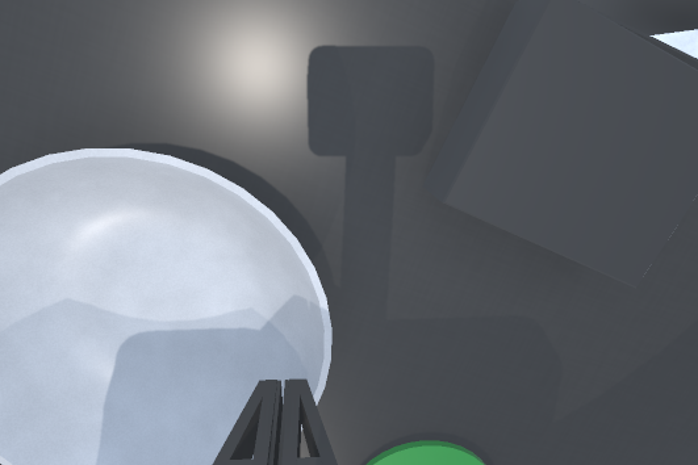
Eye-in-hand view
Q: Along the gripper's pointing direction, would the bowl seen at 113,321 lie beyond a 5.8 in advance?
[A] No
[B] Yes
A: [A]
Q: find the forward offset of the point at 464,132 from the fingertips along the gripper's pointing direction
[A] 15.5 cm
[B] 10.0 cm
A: [B]
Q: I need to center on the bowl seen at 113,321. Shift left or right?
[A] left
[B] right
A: [A]
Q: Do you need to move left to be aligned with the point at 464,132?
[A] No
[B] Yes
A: [A]
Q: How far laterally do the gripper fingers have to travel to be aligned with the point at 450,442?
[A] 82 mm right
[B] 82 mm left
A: [A]
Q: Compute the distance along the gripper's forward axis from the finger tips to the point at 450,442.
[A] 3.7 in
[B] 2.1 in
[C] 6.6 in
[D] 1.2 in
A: [A]
